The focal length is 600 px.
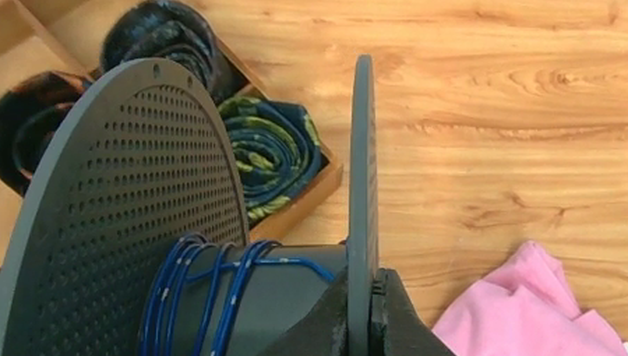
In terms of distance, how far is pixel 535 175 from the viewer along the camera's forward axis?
47.7 centimetres

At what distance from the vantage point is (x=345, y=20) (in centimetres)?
52.6

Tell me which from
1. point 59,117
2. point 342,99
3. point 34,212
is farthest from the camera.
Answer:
point 342,99

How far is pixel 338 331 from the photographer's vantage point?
100 millimetres

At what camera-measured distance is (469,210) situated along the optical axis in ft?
1.530

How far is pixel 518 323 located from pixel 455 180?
0.127m

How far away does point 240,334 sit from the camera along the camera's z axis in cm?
16.3

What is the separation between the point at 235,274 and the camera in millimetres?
174

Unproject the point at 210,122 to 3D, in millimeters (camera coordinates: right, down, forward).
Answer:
(-34, -19, 212)

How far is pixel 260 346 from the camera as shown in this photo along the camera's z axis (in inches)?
6.29

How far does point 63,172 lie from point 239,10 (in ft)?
1.381

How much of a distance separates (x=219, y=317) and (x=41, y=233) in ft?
0.186

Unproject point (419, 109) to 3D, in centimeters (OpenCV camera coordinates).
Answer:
(8.9, -5.7, 49.7)

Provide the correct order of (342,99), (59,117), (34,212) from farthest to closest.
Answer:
1. (342,99)
2. (59,117)
3. (34,212)

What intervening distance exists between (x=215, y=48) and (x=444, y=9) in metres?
0.223

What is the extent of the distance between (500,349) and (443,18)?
290 mm

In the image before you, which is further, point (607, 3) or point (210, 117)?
point (607, 3)

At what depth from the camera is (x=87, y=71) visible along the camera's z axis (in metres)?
0.451

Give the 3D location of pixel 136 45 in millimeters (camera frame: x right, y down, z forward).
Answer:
(-124, -94, 453)

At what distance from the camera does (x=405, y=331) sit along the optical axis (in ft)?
0.324

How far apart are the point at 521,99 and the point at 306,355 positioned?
0.458 meters

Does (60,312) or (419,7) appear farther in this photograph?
(419,7)

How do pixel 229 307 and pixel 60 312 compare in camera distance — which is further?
pixel 229 307
